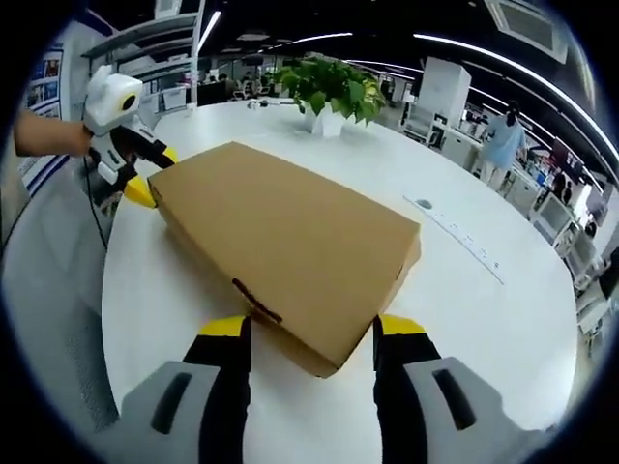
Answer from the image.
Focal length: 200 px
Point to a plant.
(329,92)
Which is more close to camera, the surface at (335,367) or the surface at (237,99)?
surface at (335,367)
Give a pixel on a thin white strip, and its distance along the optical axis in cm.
(461,237), 33 cm
